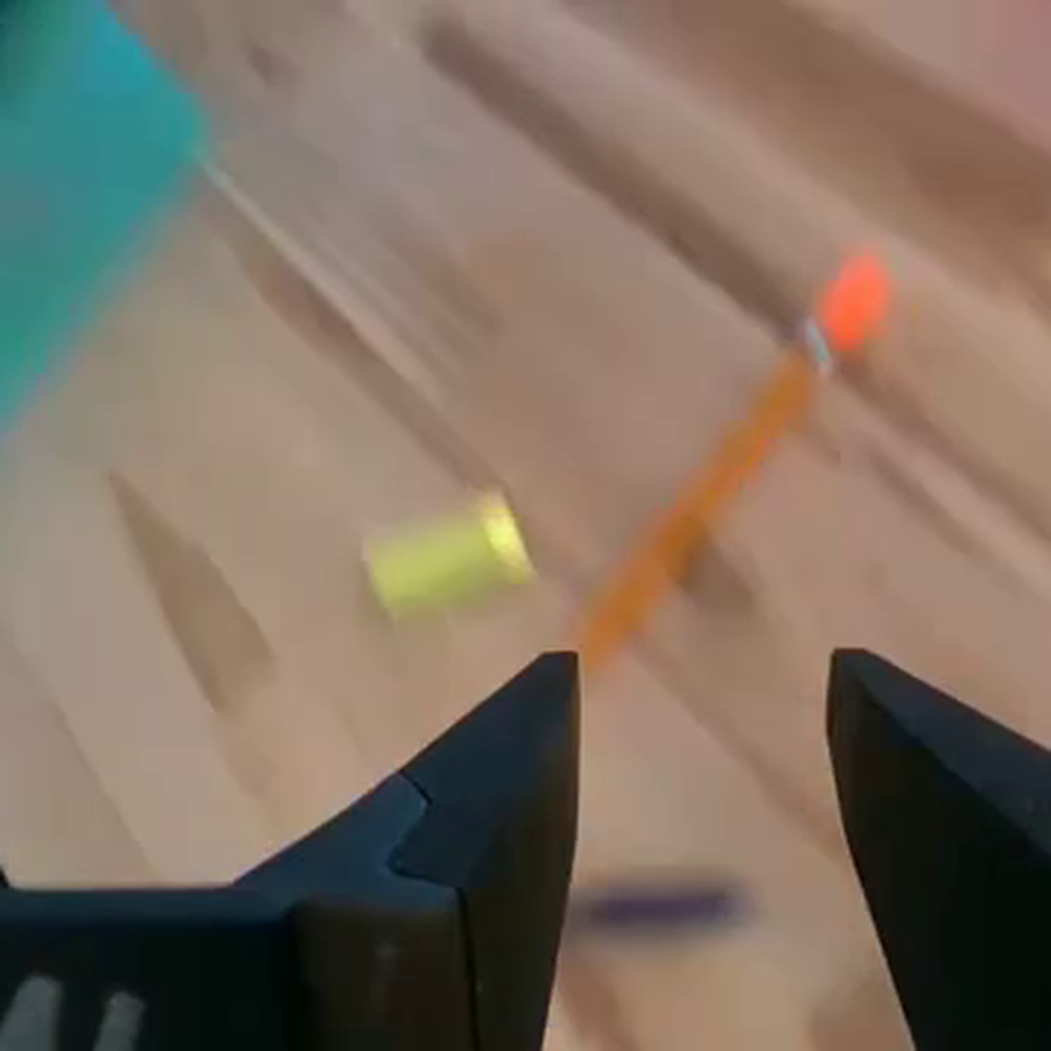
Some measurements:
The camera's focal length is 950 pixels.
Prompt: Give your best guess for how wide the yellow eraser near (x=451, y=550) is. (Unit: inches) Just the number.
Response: 1.1

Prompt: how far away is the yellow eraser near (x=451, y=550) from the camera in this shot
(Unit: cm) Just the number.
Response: 29.0

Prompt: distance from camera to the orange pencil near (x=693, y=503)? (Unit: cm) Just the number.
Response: 26.8

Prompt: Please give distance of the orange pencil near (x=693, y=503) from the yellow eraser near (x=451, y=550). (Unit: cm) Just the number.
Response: 7.7

